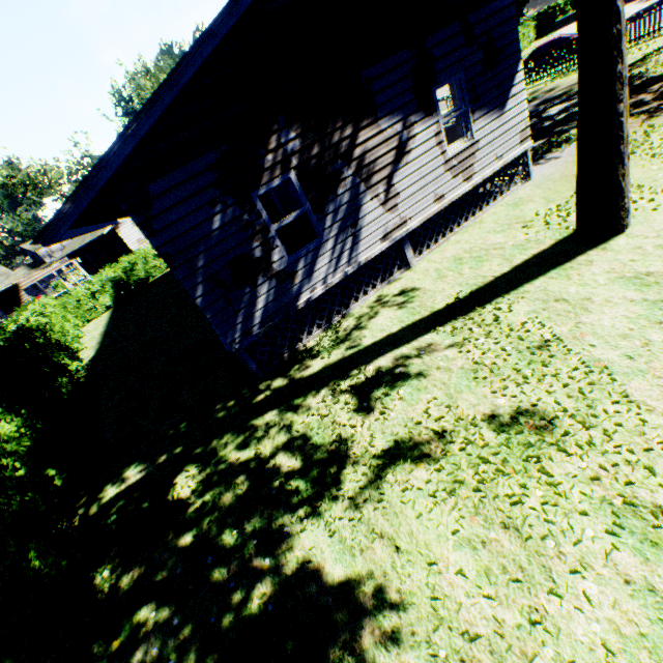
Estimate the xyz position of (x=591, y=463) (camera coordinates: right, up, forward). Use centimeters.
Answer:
(285, -145, 363)

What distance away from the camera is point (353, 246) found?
7965 mm

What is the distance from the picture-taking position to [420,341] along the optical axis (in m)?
6.48

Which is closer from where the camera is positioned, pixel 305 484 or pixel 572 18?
pixel 305 484

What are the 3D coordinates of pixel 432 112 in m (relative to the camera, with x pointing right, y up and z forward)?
(2.40, 5.21, 7.88)

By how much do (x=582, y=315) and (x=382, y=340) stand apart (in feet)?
11.2

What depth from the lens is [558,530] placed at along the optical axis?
3.28 metres

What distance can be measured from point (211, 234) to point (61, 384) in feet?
25.0

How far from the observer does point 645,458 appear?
136 inches

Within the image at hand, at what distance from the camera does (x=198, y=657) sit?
3811mm

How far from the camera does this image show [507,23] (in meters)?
8.09

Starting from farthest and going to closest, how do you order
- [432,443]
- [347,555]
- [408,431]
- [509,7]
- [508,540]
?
1. [509,7]
2. [408,431]
3. [432,443]
4. [347,555]
5. [508,540]

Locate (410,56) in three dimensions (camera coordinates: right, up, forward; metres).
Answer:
(1.73, 6.00, 7.23)

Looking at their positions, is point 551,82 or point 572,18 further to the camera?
point 572,18

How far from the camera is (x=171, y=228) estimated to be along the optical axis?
610 centimetres

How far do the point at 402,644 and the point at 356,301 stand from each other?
683 centimetres

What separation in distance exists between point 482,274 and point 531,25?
56969 mm

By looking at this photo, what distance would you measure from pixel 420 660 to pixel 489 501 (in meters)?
1.63

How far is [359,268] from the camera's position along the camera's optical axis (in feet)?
27.4

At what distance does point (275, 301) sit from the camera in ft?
24.5

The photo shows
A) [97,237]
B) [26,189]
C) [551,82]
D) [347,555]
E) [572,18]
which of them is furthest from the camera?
[26,189]

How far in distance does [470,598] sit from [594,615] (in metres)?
0.97

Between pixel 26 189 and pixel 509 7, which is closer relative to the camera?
pixel 509 7
